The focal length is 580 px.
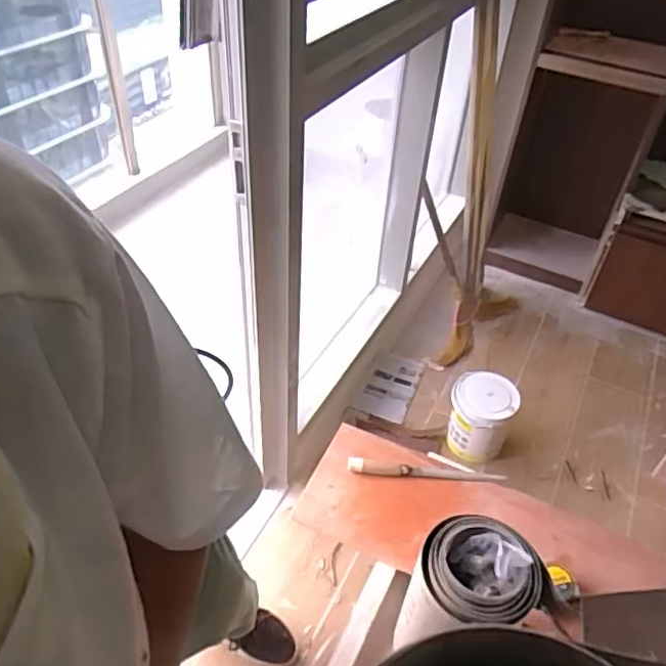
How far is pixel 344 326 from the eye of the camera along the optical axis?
1857 millimetres

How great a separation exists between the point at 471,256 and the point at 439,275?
6.76 inches

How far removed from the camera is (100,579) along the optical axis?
236 mm

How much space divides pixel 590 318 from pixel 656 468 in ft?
2.244

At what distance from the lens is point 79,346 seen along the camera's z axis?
0.205 m

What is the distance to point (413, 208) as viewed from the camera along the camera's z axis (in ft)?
5.962

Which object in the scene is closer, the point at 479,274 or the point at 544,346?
the point at 544,346

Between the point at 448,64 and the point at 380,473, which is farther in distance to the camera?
the point at 448,64

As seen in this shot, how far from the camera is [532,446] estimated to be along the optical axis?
5.892 ft

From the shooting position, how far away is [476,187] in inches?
79.02

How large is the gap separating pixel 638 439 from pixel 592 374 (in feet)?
0.891

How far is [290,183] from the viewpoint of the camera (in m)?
1.119

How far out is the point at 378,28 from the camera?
1.168m

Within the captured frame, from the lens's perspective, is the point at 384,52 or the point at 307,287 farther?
the point at 307,287

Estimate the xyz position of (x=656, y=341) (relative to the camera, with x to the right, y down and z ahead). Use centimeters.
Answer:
(120.9, 3.0, 216.3)

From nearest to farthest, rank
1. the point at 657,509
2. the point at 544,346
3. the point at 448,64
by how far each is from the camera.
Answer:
the point at 657,509 < the point at 448,64 < the point at 544,346

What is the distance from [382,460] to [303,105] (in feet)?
2.276

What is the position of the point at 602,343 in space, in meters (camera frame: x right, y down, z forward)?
(1.000, 0.037, 2.154)

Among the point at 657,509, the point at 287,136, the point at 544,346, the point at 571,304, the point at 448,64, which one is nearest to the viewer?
the point at 287,136

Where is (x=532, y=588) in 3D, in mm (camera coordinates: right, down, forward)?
(264, 337, 778)

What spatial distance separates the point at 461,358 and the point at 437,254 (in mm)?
500

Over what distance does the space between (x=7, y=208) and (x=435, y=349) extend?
191.6 centimetres

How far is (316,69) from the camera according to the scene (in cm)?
97.1
